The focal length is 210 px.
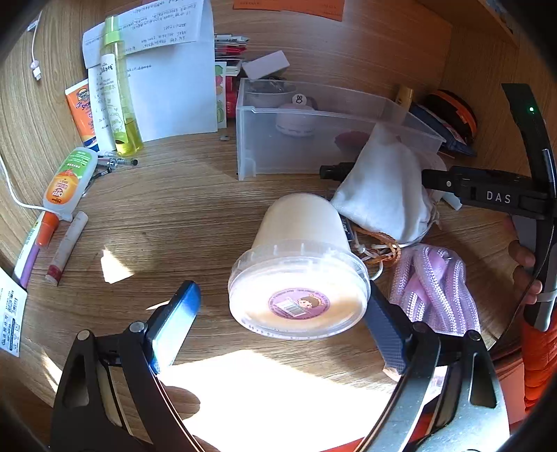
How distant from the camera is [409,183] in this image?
0.15 m

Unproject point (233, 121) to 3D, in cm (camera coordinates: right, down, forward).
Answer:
(-7.4, -16.9, 31.5)

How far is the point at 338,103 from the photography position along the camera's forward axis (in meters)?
0.30

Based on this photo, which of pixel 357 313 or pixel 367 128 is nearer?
pixel 357 313

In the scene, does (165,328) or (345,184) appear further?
(345,184)

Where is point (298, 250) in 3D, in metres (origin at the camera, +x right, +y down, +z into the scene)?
(0.007, 0.009, 0.077)

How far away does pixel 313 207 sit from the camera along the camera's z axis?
10.9 cm

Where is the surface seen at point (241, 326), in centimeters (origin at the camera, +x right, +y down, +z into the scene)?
(-2.3, 6.2, 12.0)

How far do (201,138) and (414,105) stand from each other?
462 mm

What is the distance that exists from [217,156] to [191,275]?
160mm

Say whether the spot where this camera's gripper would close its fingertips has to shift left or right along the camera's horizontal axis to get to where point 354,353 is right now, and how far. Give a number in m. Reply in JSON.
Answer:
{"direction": "right", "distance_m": 0.048}

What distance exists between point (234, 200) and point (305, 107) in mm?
176

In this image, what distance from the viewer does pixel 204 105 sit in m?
0.26

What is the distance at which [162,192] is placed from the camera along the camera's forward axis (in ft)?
0.64

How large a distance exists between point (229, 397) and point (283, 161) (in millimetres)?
205

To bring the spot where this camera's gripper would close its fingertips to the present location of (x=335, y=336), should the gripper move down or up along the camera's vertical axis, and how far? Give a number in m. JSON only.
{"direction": "down", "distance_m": 0.035}

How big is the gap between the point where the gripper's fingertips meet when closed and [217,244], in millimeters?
59

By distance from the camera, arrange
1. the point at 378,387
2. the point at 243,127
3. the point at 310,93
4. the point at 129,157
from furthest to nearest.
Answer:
1. the point at 310,93
2. the point at 129,157
3. the point at 243,127
4. the point at 378,387

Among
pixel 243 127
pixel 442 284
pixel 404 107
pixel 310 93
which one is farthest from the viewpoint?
pixel 404 107

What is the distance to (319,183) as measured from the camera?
0.724 ft

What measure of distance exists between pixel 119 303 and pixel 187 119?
263 mm

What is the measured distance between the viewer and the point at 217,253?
15.4cm

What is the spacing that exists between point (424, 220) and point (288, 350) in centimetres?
14.1

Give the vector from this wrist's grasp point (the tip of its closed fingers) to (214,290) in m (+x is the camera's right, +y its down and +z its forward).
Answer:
(-0.043, 0.009, 0.005)

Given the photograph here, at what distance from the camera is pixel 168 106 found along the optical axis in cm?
24.4

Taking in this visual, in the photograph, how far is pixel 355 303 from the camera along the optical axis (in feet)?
0.27
